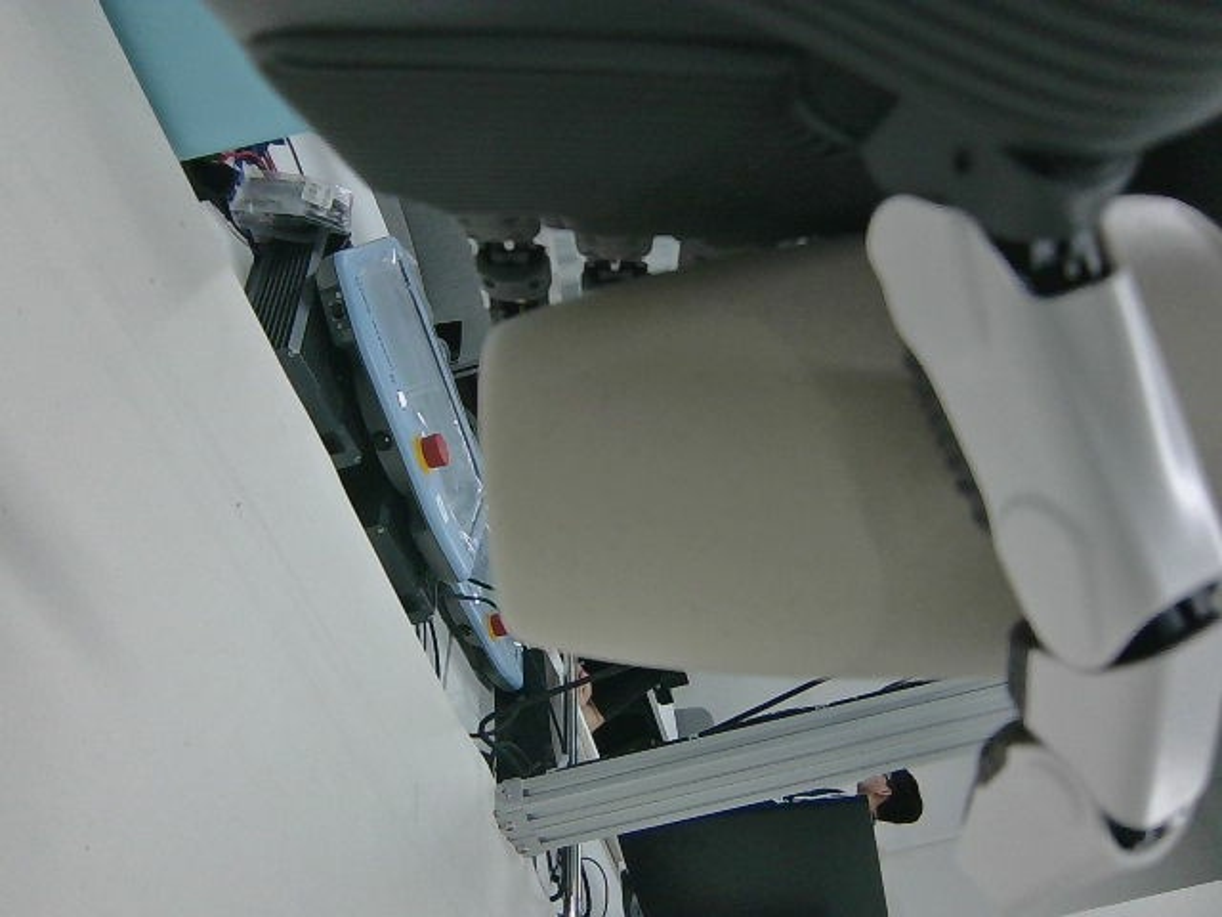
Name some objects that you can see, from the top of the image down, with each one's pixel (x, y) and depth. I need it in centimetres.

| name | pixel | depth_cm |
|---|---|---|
| light blue panel | [205, 94] | 48.6 |
| clear plastic box | [277, 205] | 73.8 |
| light blue panel | [386, 308] | 77.8 |
| red emergency stop button | [434, 451] | 72.8 |
| aluminum profile beam | [839, 744] | 71.3 |
| black monitor | [818, 858] | 111.4 |

